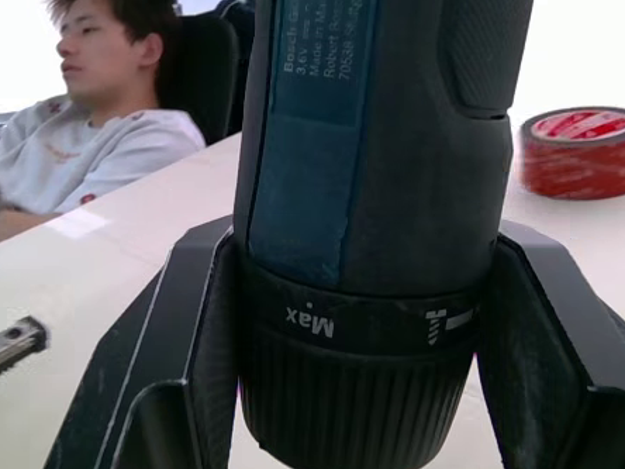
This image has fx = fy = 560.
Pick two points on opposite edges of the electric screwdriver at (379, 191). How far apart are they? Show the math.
Actual span ≈ 3.6 cm
Opposite edges: (240, 178), (501, 203)
Span in pixels = √((501 - 240)² + (203 - 178)²) = 262 px
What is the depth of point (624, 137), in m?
0.418
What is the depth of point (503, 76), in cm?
6.6
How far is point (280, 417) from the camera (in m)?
0.083
